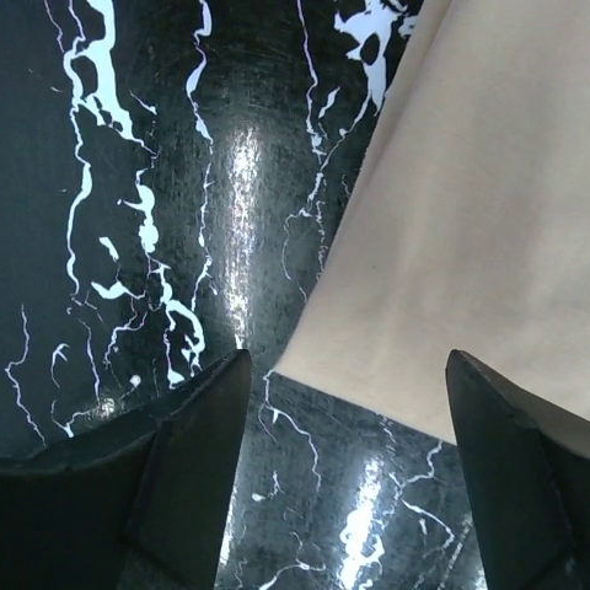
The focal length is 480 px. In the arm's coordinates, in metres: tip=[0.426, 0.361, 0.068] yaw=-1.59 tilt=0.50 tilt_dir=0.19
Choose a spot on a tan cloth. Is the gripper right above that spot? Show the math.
Tan cloth: pixel (542, 220)
Going straight down, the gripper lands at: (356, 326)
Offset right in the image ≈ 0.060 m
Offset up in the image ≈ 0.039 m
Image right, in the arm's axes = (cos(yaw), sin(yaw)) = (cos(-1.59), sin(-1.59)) = (-0.019, -1.000)
Image up, in the arm's axes = (-sin(yaw), cos(yaw)) = (1.000, -0.019)
Move = offset right × image right + offset up × image up = 0.060 × (-0.019, -1.000) + 0.039 × (1.000, -0.019) = (0.038, -0.061) m
Goal = tip + move = (0.426, 0.361) + (0.038, -0.061) = (0.464, 0.300) m
Length of the move = √(0.038² + (-0.061)²) = 0.072 m
Lined up (within 0.02 m)? 0.072 ≥ 0.02, so no
